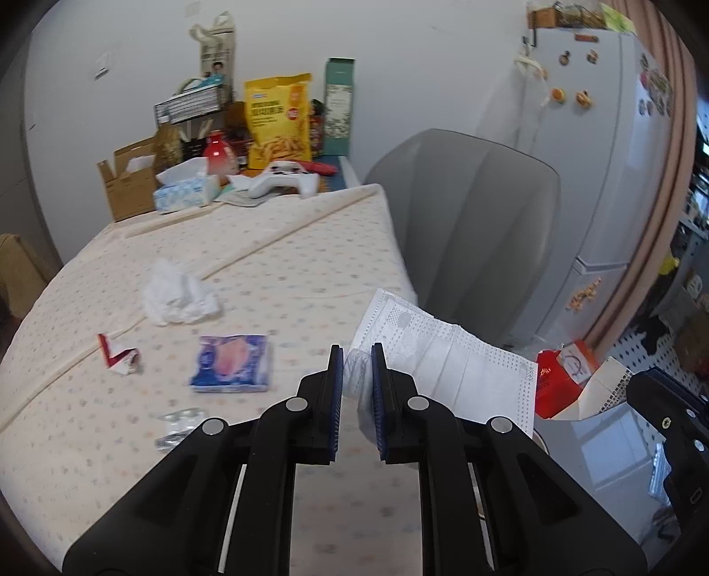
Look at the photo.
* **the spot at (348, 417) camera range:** 19.8cm.
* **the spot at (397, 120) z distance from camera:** 86.6cm.
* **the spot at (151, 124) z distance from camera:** 70.9cm.
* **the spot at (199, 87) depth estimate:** 60.9cm.
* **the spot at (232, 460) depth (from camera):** 6.1cm.
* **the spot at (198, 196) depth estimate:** 48.1cm.
